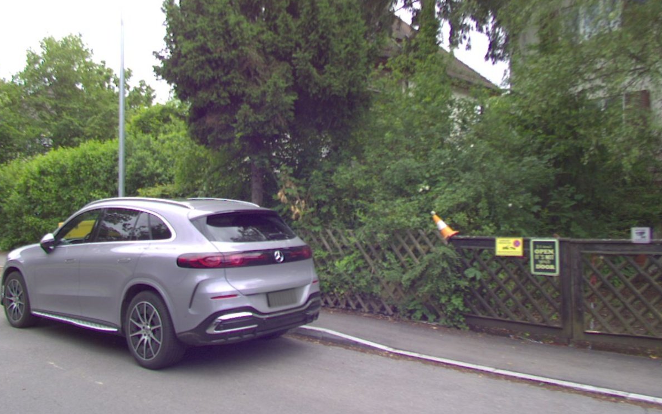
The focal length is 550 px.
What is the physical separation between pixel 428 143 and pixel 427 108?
0.59 m

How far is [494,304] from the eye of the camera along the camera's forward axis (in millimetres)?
7642

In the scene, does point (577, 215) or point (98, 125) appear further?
point (98, 125)

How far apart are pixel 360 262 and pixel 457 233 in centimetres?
137

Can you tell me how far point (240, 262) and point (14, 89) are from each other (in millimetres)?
33789

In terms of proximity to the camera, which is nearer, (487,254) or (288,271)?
(288,271)

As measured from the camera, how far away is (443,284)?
6947 mm

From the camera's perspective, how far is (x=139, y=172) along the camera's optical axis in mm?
15072

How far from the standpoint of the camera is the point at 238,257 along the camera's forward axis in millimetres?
4942

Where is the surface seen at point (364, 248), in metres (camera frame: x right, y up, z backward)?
(0.44, -0.56, -7.69)

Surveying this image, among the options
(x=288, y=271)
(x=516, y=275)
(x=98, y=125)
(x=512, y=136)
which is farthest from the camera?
(x=98, y=125)

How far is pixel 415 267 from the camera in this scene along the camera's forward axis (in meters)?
7.30

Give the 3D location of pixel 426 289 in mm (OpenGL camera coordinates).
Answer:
(1173, -994, -7053)

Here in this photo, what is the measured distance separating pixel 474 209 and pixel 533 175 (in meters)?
1.18

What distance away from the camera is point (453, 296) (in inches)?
276

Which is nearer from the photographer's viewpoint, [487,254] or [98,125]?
[487,254]

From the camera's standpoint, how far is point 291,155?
10.5m

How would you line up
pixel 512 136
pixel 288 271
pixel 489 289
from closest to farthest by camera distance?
pixel 288 271, pixel 489 289, pixel 512 136

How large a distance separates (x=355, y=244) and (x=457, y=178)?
6.02ft

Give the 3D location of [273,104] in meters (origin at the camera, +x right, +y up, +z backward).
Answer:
(-0.85, 1.47, -8.07)

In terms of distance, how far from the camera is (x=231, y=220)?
209 inches

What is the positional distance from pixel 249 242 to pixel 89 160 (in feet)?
44.5

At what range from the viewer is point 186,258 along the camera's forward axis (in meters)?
4.96
